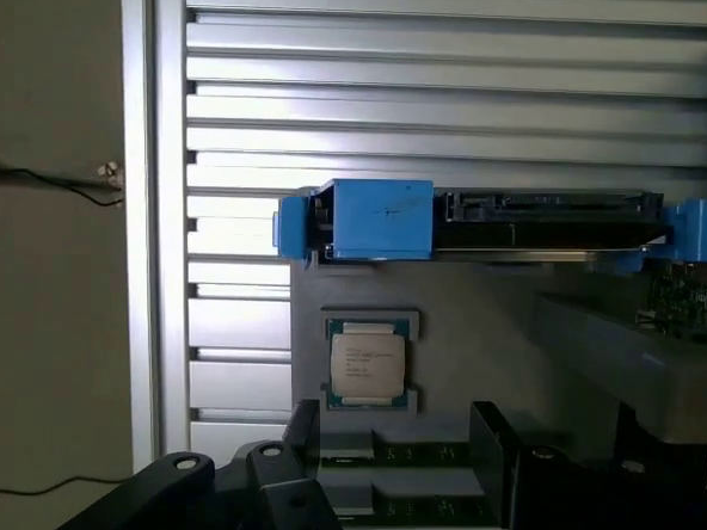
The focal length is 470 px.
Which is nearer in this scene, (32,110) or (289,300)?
(289,300)

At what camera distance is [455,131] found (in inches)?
10.89

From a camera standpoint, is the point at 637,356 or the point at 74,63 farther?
the point at 74,63

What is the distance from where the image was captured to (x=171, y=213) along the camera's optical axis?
0.280 meters

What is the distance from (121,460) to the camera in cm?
115.6

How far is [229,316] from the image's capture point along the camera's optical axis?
284 mm

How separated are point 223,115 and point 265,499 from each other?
0.238 meters

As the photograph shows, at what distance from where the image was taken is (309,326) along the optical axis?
277mm

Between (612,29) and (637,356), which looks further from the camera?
(612,29)

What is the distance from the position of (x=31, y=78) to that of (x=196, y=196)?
3.589 ft

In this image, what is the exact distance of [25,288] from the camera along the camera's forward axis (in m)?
1.124

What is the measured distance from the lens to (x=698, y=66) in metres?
0.270

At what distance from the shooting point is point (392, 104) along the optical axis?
0.901ft

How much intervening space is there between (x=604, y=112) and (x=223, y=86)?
223 millimetres

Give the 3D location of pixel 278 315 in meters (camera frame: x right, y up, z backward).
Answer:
(-0.045, -0.031, -0.283)

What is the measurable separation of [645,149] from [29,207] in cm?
125.3

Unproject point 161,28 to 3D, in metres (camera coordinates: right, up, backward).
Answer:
(-0.109, 0.135, -0.271)

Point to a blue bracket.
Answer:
(385, 219)

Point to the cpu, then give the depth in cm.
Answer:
(368, 362), 26.4 cm
